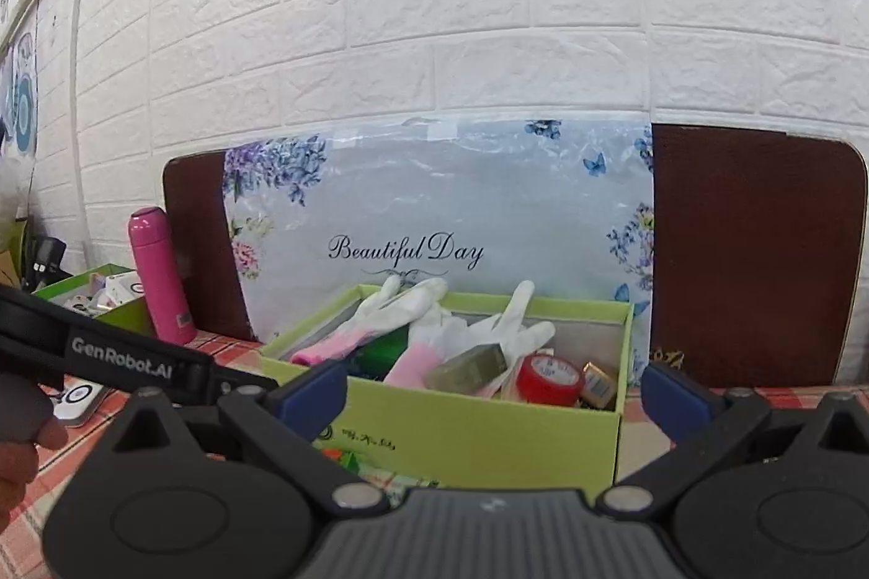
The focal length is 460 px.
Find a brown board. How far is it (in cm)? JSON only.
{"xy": [761, 215], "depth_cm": 34.9}
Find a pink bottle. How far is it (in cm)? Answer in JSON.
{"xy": [147, 226], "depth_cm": 48.7}
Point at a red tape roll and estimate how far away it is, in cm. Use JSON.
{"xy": [547, 380], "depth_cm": 30.1}
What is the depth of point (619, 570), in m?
0.04
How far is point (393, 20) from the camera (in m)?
0.41
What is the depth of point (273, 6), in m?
0.44
